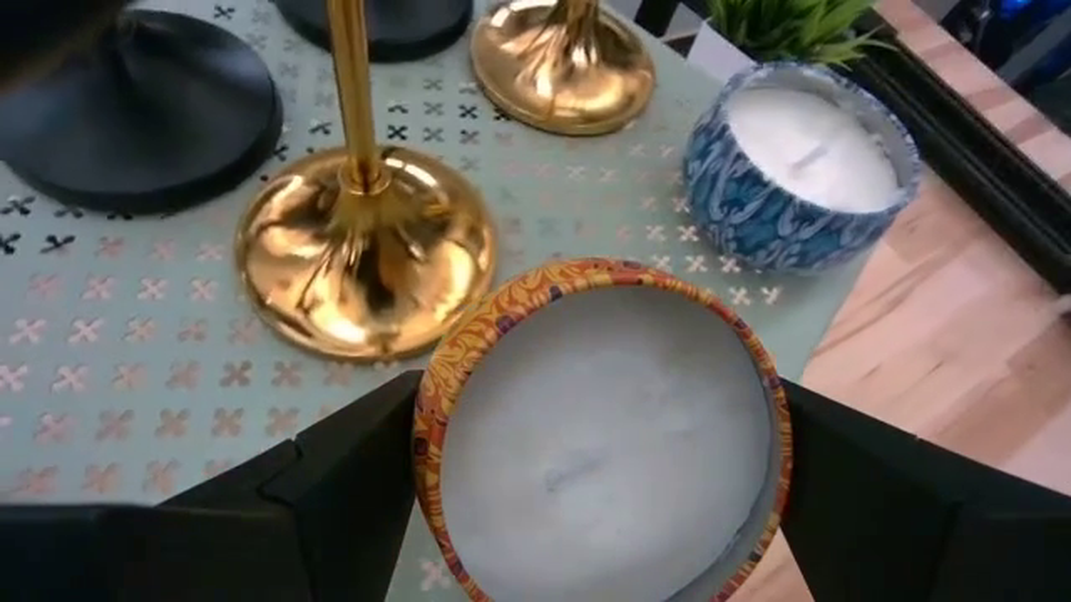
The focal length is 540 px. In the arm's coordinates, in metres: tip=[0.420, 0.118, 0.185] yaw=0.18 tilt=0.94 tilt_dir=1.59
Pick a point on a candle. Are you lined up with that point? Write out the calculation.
Candle: pixel (598, 425)
Spot straight below the gripper: (588, 400)
Offset right in the picture ≈ -0.003 m
Offset up in the picture ≈ -0.012 m
Picture right, in the arm's axes = (cos(yaw), sin(yaw)) = (cos(0.18), sin(0.18)) = (0.984, 0.179)
Picture up, in the arm's axes = (-sin(yaw), cos(yaw)) = (-0.179, 0.984)
Move = offset right × picture right + offset up × picture up = -0.003 × (0.984, 0.179) + (-0.012) × (-0.179, 0.984) = (-0.001, -0.012) m
Target = tip + move = (0.420, 0.118) + (-0.001, -0.012) = (0.419, 0.106) m
Distance to move = √((-0.001)² + (-0.012)²) = 0.012 m
Lined up (within 0.02 m)? 0.012 < 0.02, so yes
